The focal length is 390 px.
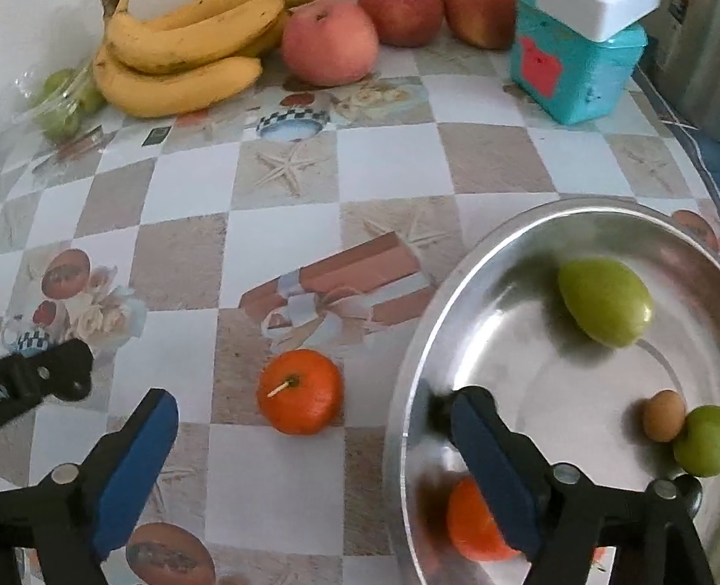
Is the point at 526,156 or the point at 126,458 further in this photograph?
the point at 526,156

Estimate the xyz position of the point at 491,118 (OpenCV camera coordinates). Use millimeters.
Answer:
(93, -118, 240)

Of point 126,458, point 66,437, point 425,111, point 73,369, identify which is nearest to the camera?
point 126,458

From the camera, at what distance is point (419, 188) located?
0.218m

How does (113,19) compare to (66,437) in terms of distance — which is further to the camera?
(113,19)

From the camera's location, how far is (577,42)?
6.86 inches

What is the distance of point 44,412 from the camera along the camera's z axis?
17.7cm

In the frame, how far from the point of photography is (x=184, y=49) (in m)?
0.228

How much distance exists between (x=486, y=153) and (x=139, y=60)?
26.9 cm

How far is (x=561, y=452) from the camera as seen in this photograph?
15.6cm

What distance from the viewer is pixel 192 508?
0.509 feet

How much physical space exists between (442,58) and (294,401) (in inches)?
11.15

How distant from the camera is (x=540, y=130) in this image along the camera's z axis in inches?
9.23

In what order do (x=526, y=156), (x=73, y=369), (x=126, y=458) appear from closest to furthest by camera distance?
(x=126, y=458), (x=73, y=369), (x=526, y=156)

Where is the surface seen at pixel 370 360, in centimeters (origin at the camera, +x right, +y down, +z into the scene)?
(0.5, 3.2, 18.1)

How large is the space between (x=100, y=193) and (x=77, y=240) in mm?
42

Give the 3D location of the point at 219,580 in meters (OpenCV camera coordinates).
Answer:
(-0.062, 0.138, 0.139)

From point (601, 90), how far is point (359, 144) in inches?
6.97

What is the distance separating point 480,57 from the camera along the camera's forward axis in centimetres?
27.5

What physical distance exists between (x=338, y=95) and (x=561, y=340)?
0.219 meters

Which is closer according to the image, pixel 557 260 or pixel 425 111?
pixel 557 260

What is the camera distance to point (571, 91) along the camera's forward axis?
0.208 metres

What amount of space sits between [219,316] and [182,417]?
0.057 m
